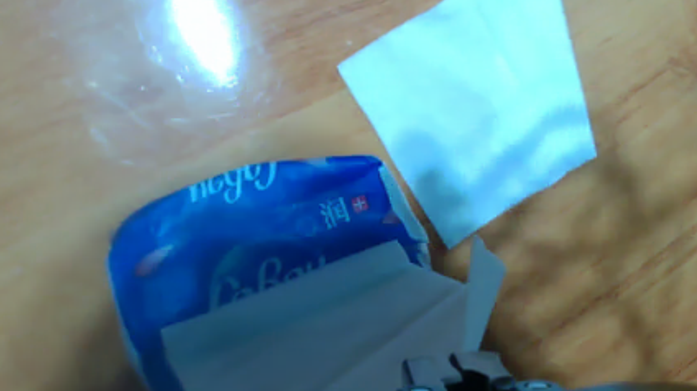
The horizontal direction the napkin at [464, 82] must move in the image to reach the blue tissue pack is left.
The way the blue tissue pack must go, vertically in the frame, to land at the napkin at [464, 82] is up.
